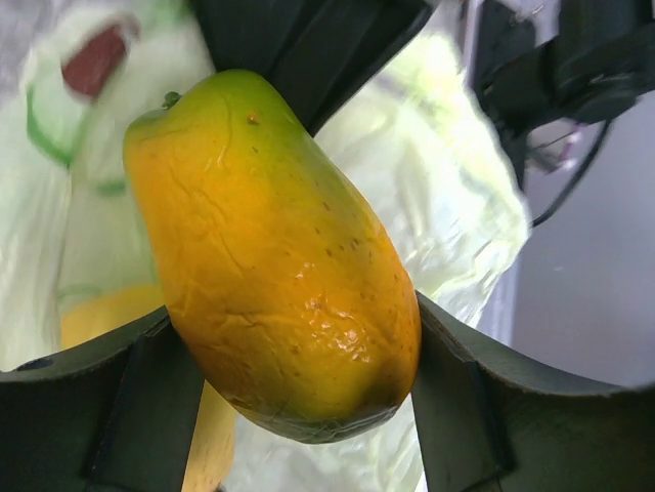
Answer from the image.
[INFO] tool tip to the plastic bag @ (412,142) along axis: 5.2 cm
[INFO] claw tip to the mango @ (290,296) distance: 6.4 cm
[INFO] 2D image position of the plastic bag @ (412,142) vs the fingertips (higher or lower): higher
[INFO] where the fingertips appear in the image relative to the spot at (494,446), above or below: above
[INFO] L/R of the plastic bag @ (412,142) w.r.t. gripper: right
